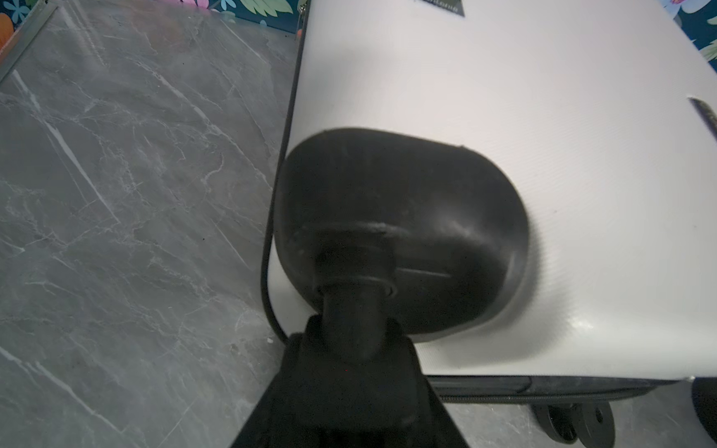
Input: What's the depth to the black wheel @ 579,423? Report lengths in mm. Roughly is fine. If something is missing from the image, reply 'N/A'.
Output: ~248 millimetres
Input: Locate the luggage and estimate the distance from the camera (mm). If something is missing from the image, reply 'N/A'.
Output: 530,89, 120 millimetres
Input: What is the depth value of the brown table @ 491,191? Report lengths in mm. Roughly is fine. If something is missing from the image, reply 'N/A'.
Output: N/A
